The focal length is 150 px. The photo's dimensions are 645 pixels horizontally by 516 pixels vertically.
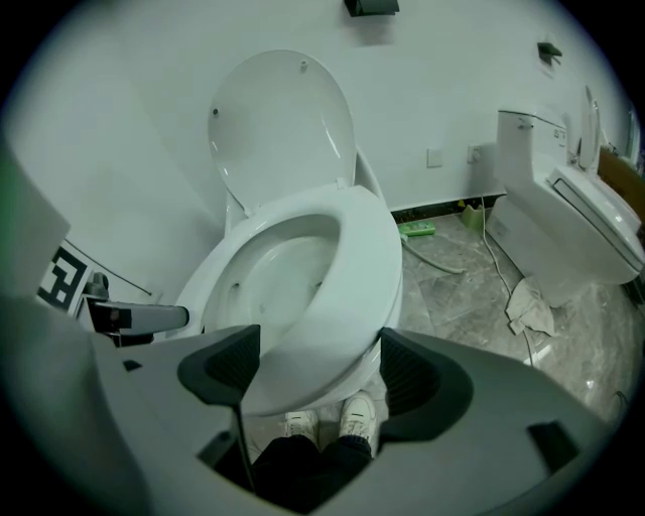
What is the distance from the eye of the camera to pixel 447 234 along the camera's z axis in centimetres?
66.8

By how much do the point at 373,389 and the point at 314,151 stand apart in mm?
686

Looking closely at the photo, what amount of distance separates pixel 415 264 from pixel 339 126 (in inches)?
24.18

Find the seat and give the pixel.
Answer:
[359,261]

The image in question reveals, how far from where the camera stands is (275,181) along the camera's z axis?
0.368 m

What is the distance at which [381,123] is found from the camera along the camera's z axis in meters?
0.484

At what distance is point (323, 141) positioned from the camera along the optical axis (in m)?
0.302

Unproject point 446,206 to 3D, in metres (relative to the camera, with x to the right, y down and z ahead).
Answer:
(0.737, -0.287, 0.721)

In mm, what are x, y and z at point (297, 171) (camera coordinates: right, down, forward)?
(-59, -208, 350)

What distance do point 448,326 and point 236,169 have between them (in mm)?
839

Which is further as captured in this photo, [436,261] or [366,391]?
[436,261]

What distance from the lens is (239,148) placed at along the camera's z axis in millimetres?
319

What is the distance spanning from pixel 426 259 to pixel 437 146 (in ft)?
1.754

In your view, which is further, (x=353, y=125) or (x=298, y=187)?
(x=298, y=187)

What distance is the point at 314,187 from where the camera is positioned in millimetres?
362

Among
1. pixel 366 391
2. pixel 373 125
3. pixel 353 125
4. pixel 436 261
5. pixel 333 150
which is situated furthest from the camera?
pixel 436 261

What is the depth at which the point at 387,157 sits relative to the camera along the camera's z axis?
58.7 cm

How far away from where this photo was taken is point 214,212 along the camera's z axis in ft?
2.694
